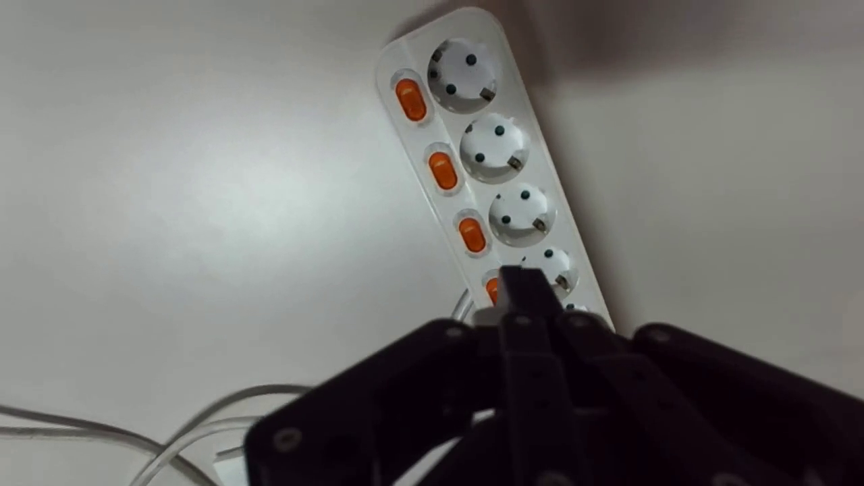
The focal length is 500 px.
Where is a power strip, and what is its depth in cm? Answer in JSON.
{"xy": [451, 86], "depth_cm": 28.1}
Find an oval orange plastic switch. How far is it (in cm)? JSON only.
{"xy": [409, 95], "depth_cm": 26.3}
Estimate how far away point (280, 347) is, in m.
0.361
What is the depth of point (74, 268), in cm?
32.7
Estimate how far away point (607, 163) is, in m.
0.326
